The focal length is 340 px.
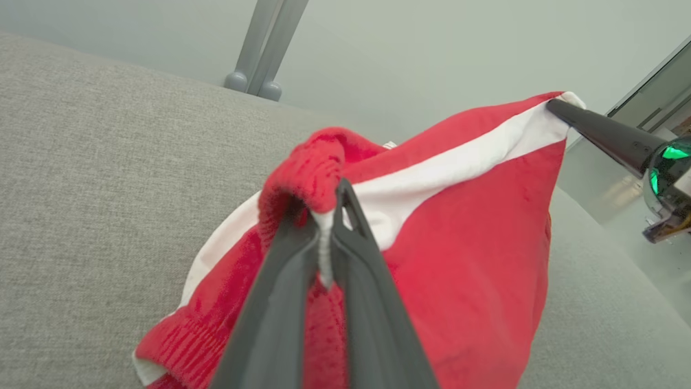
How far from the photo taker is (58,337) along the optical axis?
12.3cm

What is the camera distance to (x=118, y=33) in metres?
0.476

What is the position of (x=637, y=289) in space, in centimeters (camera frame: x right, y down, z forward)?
(39.2, 12.7, 48.1)

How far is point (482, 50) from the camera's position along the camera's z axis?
2.327 ft

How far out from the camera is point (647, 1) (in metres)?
0.734

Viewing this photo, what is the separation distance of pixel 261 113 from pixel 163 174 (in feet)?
0.455

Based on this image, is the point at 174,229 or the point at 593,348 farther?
the point at 593,348

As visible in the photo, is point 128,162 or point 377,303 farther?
point 128,162

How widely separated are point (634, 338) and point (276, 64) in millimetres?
622

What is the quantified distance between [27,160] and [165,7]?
1.401 feet

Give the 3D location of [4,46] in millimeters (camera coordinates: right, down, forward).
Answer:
(-247, -107, 205)

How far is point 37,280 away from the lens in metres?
0.130

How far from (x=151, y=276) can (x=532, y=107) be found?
0.938 feet

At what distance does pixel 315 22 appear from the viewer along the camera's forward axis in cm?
56.2

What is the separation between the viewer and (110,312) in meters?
0.138

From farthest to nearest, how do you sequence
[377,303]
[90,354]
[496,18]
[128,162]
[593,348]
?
[496,18] > [593,348] > [128,162] > [90,354] > [377,303]

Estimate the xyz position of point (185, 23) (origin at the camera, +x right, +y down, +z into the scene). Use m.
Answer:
(-0.257, -0.276, 0.496)

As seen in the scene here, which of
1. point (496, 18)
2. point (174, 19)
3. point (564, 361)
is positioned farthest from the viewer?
point (496, 18)

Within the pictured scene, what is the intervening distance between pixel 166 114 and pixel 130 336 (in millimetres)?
165

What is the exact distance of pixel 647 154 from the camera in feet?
0.720

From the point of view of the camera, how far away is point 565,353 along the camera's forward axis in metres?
0.285

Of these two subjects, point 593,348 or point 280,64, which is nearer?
point 593,348

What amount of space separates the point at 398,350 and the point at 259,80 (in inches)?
24.89
